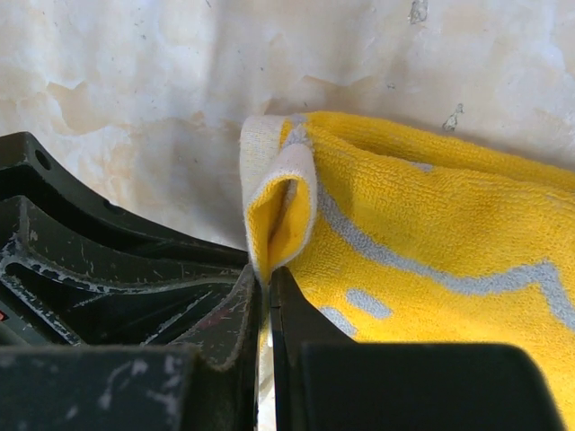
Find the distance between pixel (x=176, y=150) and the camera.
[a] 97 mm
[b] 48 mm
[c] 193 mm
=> [c]
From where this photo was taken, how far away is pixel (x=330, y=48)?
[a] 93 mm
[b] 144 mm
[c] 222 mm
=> [b]
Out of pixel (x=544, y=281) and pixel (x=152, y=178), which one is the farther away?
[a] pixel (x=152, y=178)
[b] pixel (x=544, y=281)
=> [a]
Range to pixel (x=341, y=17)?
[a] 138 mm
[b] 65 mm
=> [a]
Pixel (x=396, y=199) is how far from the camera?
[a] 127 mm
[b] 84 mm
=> [a]
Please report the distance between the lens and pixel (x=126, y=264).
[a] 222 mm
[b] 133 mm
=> [b]
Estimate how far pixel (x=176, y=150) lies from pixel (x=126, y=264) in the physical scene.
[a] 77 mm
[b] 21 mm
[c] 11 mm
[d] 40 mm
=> [a]
